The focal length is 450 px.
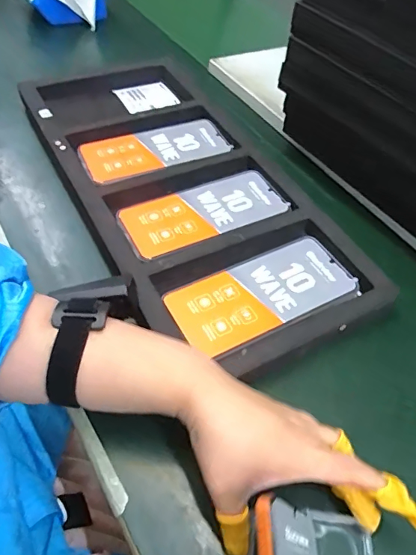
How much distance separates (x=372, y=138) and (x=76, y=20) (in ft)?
1.89

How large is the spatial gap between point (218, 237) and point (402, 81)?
21.4cm

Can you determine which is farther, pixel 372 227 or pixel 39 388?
pixel 372 227

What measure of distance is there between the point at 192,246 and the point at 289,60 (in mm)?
236

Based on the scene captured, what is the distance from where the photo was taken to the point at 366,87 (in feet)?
1.37

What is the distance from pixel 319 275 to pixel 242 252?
77 millimetres

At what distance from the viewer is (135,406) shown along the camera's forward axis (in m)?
0.30

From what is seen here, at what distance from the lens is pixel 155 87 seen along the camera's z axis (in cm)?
63.1

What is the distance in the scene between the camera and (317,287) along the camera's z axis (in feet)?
1.35

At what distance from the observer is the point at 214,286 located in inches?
15.88

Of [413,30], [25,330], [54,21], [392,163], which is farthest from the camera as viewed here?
[54,21]

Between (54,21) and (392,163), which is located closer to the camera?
(392,163)

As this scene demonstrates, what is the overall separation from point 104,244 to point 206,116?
258 millimetres

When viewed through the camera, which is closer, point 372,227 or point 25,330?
point 25,330

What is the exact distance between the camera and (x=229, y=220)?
46.0 cm

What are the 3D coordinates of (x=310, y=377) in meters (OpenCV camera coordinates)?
(0.086, 0.084, 0.376)

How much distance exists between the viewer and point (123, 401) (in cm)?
30.1

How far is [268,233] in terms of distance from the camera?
0.45 meters

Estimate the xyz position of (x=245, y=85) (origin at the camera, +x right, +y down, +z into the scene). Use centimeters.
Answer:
(5.5, -27.9, 64.8)

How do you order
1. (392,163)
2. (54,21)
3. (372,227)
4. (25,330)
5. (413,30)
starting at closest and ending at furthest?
1. (25,330)
2. (413,30)
3. (392,163)
4. (372,227)
5. (54,21)

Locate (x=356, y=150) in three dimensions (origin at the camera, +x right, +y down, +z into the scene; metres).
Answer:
(0.156, -0.133, 0.469)

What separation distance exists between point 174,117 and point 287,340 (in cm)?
34.8

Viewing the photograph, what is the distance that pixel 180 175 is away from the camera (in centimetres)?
50.3
